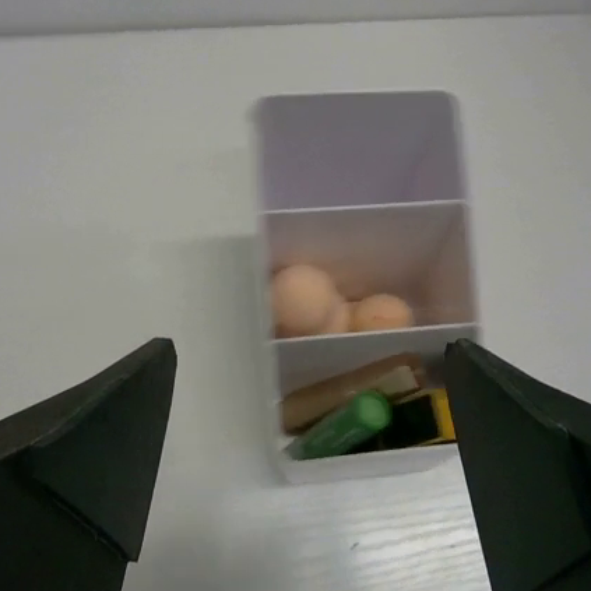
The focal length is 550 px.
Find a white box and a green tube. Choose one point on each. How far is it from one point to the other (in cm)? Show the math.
White box: at (362, 189), depth ≈ 29.4 cm
Green tube: at (366, 415), depth ≈ 23.1 cm
Difference across the image ≈ 10.5 cm
Depth difference = 29.4 - 23.1 = 6.3 cm
Total distance = √(difference across the image² + depth difference²) = √(10.5² + 6.3²) = 12.2 cm
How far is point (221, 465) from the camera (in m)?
0.29
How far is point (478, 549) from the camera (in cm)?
27.9
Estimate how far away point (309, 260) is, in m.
0.27
